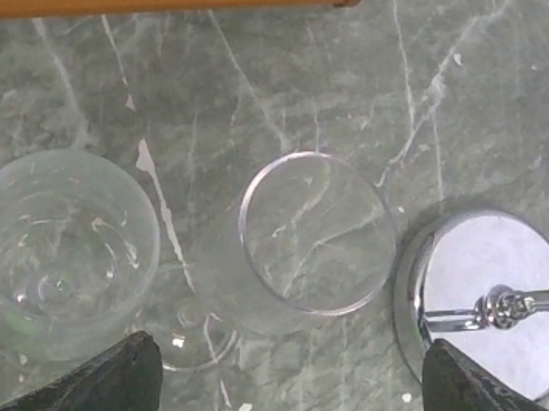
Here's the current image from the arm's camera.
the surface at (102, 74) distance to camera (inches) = 16.7
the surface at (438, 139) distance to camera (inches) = 19.6
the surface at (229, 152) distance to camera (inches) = 17.3
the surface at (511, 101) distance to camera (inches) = 21.1
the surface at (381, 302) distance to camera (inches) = 17.5
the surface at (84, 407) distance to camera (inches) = 4.0
